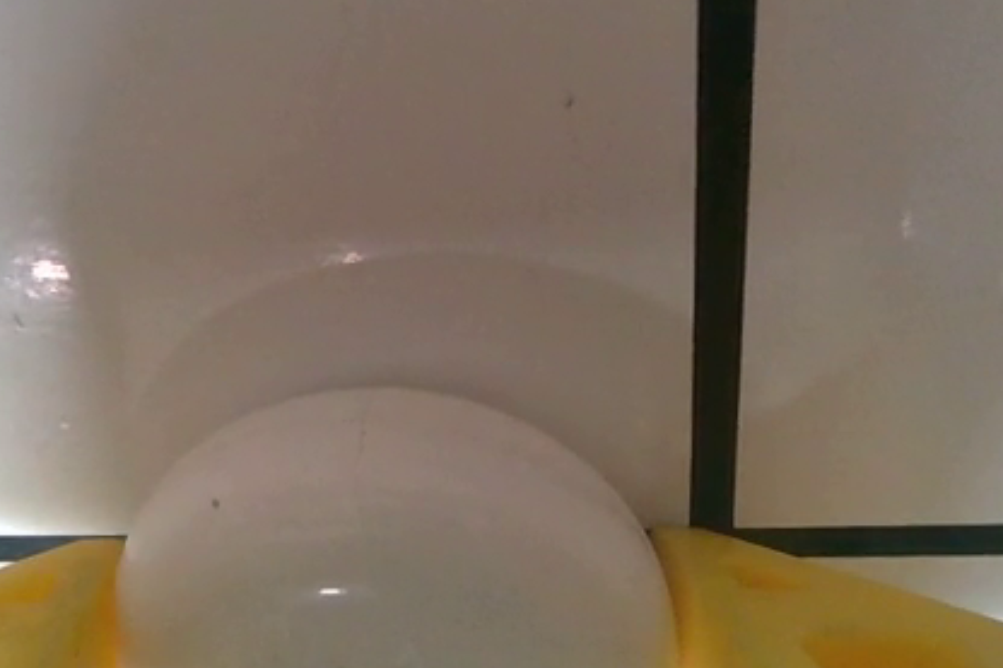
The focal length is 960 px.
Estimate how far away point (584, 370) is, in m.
0.082
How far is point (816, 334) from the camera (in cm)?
7.8
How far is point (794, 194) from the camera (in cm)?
7.2
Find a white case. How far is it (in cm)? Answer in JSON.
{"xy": [391, 541], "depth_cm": 7.5}
